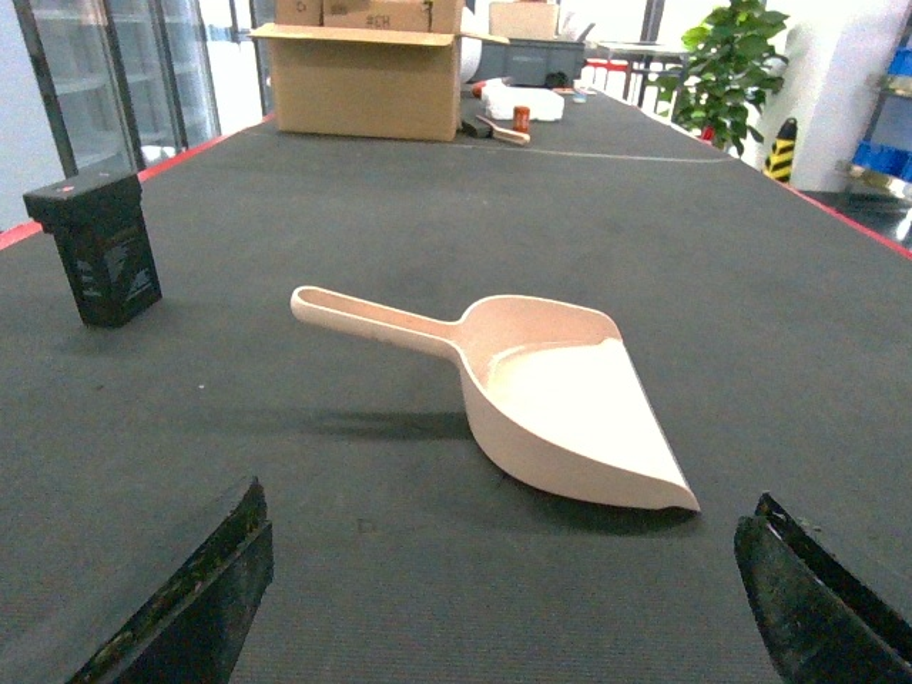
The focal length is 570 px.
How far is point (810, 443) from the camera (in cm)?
43.0
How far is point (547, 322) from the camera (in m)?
0.551
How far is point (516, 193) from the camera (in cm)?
110.3
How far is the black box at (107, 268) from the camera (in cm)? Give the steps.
Physical span ≈ 14.1 cm
Opposite edges: (76, 177), (126, 322)
Span in the image = √((126 − 76)² + (322 − 177)²) = 153 px
Distance from the camera = focal length × physical span ÷ span in the image = 570 × 14.1 ÷ 153 = 52.5 cm
